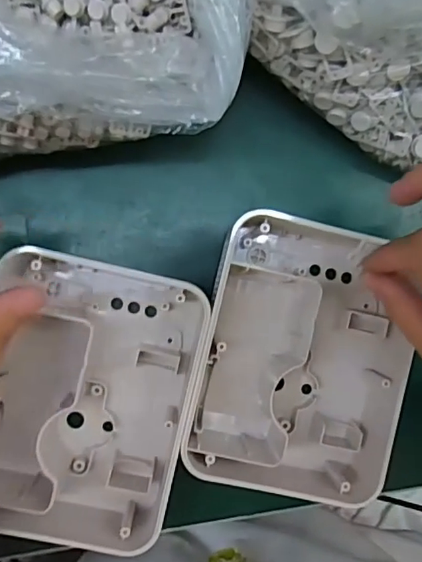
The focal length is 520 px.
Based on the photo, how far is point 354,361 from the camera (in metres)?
0.280

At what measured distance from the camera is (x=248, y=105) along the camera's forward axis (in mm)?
280

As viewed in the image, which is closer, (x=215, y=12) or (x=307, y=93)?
(x=215, y=12)

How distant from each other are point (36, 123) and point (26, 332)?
0.106 meters

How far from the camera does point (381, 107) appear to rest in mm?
242

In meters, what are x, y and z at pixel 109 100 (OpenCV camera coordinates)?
(-0.039, -0.070, 0.202)

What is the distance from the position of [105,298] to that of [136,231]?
39mm

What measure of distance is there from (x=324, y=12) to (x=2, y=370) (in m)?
0.219

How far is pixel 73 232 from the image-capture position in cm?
27.6

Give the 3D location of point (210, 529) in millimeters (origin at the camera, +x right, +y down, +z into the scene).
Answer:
(0, 137, 287)

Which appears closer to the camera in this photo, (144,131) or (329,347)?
(144,131)

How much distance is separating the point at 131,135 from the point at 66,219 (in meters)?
0.069

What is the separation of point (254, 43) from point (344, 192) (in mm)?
87

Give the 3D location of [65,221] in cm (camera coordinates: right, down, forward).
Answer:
(-7.7, -3.2, 27.8)

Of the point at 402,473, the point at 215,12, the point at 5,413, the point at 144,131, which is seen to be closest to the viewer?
the point at 215,12

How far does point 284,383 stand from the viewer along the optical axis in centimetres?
27.9

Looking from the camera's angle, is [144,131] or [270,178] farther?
[270,178]

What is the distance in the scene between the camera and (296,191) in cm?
27.7

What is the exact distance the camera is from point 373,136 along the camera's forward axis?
0.256 m

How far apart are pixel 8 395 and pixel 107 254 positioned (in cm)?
8.6

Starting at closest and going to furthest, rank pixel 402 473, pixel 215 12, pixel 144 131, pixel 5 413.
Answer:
pixel 215 12 → pixel 144 131 → pixel 5 413 → pixel 402 473

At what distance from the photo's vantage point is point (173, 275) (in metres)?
0.284

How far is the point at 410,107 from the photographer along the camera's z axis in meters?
0.238
